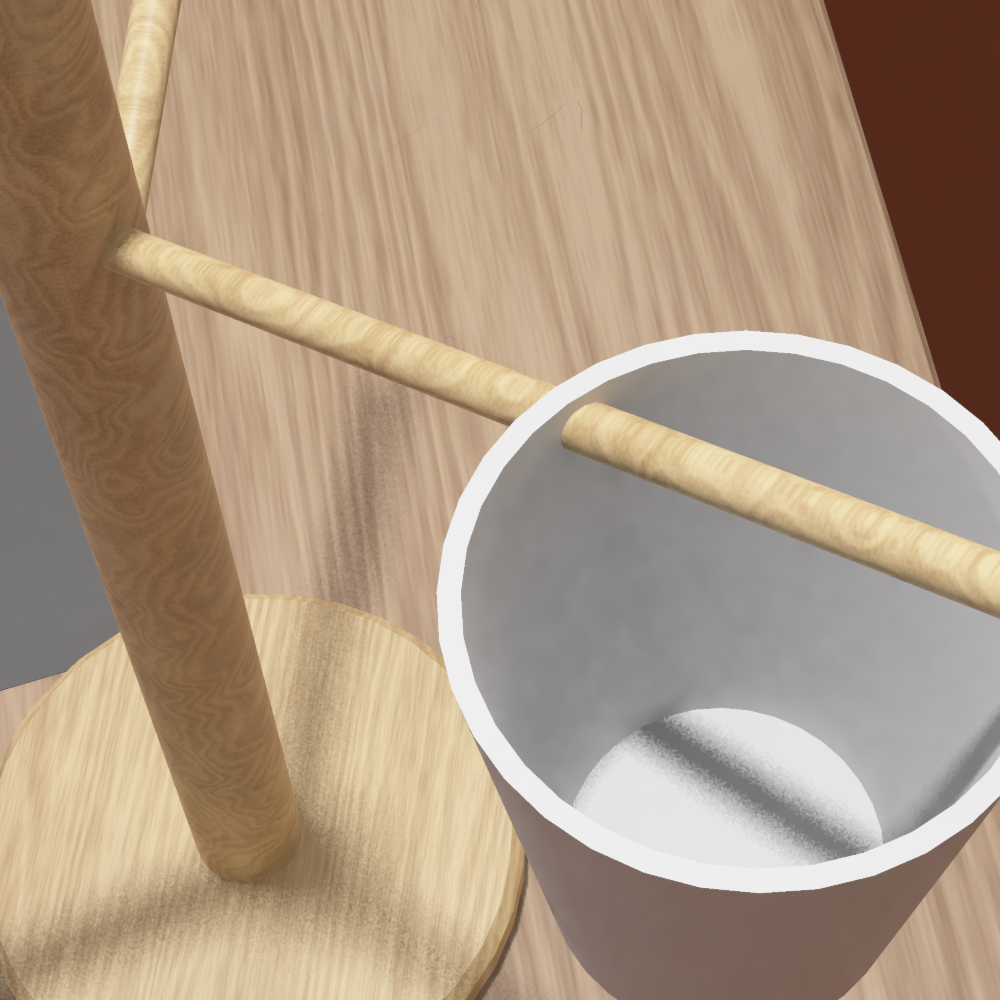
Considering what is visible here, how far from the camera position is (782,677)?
39.2 centimetres

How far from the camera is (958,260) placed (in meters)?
0.981

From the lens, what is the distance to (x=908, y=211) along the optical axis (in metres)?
1.049

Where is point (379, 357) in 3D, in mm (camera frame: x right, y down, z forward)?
(-17, -20, 355)

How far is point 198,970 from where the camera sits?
600mm

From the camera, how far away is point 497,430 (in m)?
0.688

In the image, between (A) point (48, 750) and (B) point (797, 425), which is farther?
(A) point (48, 750)

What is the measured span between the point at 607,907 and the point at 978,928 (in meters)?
0.310

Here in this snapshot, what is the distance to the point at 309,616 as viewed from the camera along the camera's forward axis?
646 millimetres

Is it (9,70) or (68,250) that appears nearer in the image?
(9,70)

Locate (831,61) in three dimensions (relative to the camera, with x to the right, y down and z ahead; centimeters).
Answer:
(9.7, -12.8, 74.6)

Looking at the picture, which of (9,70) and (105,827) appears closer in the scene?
(9,70)

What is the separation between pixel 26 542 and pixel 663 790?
31.8 centimetres

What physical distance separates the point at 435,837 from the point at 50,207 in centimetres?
27.4

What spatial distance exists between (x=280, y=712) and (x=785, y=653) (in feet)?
0.872

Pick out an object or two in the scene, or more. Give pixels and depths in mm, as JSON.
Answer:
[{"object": "cup", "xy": [727, 671], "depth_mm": 394}]

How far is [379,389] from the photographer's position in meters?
0.695

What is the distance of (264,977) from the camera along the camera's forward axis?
59.9 centimetres
